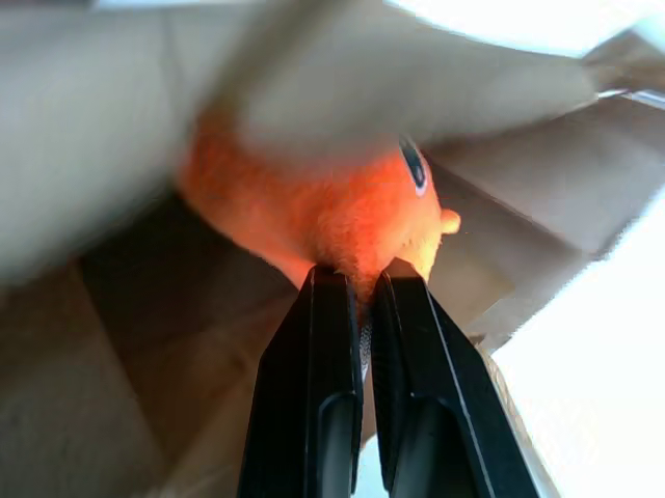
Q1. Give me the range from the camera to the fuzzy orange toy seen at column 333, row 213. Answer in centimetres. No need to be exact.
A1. around 9 centimetres

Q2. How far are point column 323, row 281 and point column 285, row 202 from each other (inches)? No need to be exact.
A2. around 1 inch

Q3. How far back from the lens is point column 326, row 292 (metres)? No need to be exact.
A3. around 0.08 metres

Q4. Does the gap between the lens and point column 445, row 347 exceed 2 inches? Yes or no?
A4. yes

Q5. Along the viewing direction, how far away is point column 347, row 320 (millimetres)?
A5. around 72 millimetres

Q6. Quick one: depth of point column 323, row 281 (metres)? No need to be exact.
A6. around 0.08 metres

